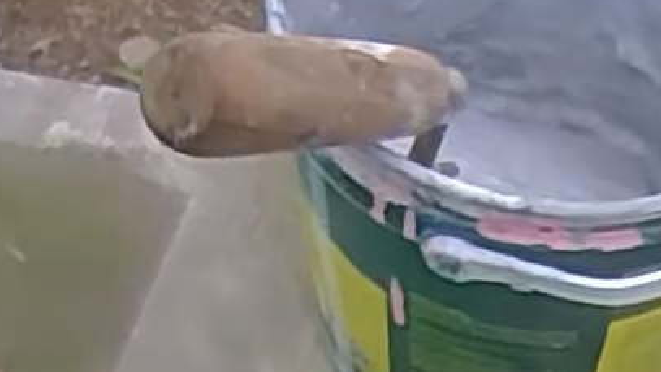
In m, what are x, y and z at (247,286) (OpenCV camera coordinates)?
(-0.034, 0.042, 0.503)

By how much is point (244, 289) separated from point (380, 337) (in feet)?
0.377

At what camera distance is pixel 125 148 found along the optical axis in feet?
2.672

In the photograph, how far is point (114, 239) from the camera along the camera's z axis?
0.786 m

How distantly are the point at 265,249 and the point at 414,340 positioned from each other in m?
0.148

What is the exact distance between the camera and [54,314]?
30.46 inches

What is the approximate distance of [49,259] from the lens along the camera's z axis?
0.789 meters

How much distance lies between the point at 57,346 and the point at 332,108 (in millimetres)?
548

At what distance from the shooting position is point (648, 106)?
0.478m

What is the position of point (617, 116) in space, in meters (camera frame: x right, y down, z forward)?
(0.125, -0.030, 0.496)

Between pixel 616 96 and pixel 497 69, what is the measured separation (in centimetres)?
5.3

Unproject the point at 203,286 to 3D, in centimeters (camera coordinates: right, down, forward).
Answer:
(-5.2, 4.2, 50.5)

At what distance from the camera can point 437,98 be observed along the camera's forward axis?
29.4 cm

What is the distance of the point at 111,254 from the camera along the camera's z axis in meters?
0.783

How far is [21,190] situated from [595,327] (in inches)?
21.59

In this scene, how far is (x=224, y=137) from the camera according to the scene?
23.1 centimetres

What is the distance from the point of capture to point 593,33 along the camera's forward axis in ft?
1.539
